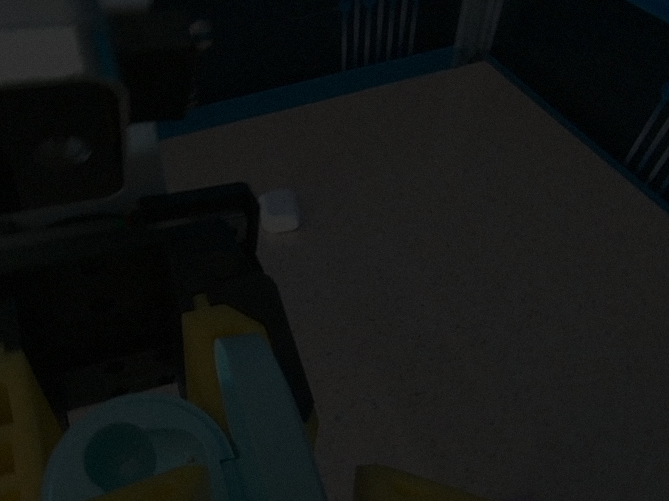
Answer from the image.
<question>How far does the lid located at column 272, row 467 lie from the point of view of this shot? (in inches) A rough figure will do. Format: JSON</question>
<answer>{"value_in": 3}</answer>
